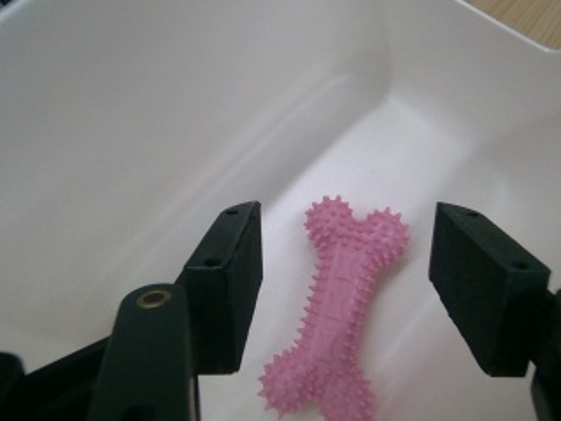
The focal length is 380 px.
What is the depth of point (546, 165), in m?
0.21
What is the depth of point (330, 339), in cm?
18.9
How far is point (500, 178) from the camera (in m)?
0.24
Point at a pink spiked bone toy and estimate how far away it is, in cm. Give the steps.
Position in the image: (314, 372)
Opposite edges: (315, 400), (352, 218)
Size in pixels = √((352 − 315)² + (400 − 218)²) = 186 px
Real size ≈ 9.4 cm
Distance from the camera = focal length × real size / size in pixels = 380 × 9.4 / 186 = 19.2 cm
